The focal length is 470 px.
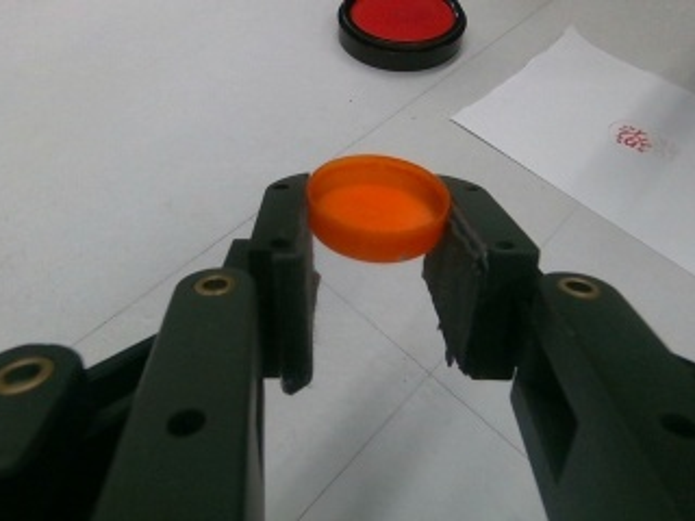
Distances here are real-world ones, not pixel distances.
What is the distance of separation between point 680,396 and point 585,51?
25.7cm

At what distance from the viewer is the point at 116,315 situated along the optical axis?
6.43 inches

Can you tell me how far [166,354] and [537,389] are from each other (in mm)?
60

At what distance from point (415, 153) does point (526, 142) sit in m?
0.052

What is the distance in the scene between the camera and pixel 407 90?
0.237 metres

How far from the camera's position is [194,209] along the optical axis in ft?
0.626

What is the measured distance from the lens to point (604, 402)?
0.058 m

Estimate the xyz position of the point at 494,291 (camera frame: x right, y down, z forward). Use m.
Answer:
(0.026, 0.006, 0.083)

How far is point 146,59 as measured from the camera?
24.6cm

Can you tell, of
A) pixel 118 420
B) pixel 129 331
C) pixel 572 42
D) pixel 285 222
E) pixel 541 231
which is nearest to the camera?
pixel 118 420

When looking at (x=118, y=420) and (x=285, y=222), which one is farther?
(x=285, y=222)

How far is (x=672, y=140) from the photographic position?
22.1cm

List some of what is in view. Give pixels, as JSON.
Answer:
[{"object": "orange cap", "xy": [378, 205]}]

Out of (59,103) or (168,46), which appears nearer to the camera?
(59,103)

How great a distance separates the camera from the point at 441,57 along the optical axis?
245mm

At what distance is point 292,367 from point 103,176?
0.515 feet

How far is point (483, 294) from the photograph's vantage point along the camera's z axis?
84 mm

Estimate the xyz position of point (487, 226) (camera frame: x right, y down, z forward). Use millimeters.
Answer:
(26, -6, 90)
